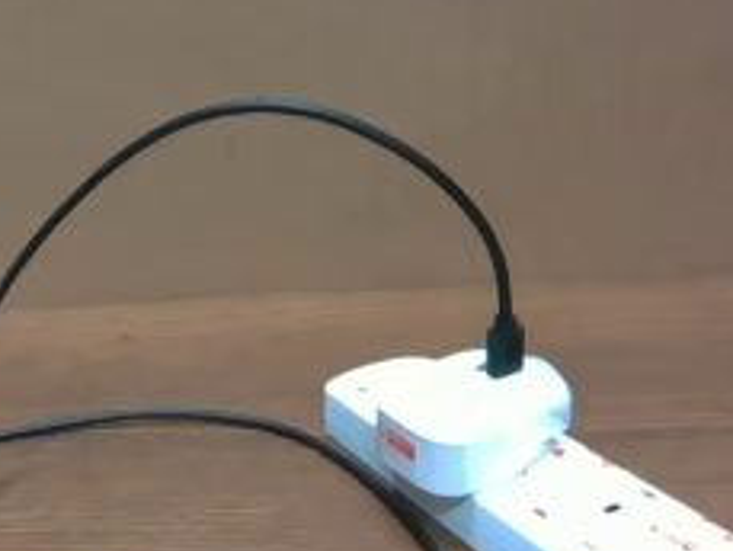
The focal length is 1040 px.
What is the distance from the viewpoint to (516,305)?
62.2 centimetres

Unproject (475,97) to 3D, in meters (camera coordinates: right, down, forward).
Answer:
(0.055, -0.097, 0.616)

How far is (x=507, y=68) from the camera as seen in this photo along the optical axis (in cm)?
61.3

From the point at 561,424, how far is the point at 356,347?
0.173 metres

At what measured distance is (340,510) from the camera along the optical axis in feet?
1.418

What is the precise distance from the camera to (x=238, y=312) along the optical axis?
2.002ft

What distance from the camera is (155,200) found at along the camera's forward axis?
0.610m

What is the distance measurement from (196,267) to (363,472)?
8.67 inches

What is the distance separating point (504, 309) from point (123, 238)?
0.281 metres

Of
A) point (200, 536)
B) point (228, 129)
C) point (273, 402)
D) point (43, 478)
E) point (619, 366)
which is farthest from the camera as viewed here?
point (228, 129)

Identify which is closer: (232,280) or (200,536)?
(200,536)

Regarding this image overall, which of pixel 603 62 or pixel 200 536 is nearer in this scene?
pixel 200 536

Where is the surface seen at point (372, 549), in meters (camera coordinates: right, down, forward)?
(0.002, 0.106, 0.408)

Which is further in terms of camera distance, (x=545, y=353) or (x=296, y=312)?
(x=296, y=312)

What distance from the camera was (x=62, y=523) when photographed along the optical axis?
413 mm

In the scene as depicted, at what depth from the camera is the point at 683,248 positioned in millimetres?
664

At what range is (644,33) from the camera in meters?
0.616

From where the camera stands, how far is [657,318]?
1.996ft

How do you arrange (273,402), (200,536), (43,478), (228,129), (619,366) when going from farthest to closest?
(228,129) → (619,366) → (273,402) → (43,478) → (200,536)

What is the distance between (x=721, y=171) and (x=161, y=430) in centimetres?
35.5

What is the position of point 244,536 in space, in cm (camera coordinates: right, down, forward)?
(-4.8, 10.4, 41.3)

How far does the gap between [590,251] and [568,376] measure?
0.133 metres

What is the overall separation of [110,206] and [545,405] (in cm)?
30.5
